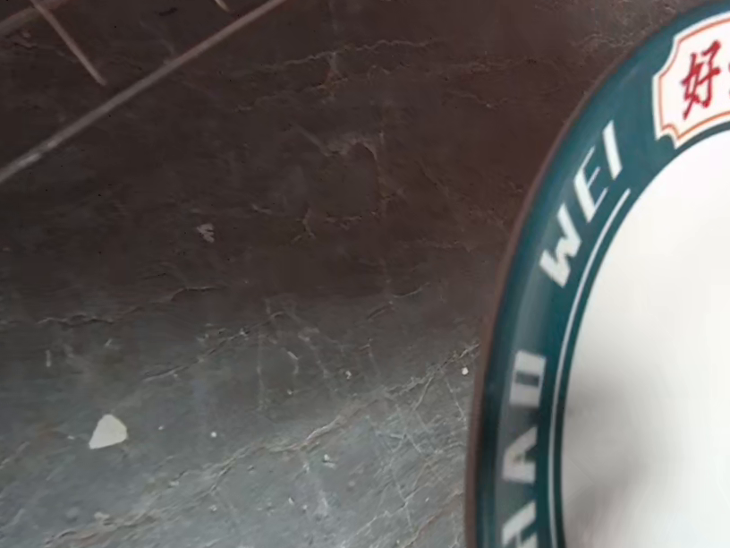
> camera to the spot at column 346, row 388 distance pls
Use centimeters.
Roughly 23.1 centimeters from the viewpoint.
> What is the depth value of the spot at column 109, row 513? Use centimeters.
Looks like 19.6 centimeters.
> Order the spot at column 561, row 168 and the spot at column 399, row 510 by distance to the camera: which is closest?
I'd say the spot at column 561, row 168.
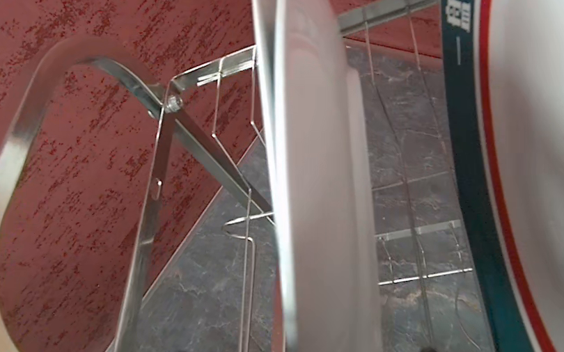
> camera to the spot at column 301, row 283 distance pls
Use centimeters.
Roughly 9.9 centimeters from the viewpoint.
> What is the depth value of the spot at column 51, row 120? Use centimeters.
Looks like 53.7 centimeters.
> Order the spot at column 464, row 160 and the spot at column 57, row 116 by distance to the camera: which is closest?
I'd say the spot at column 464, row 160.
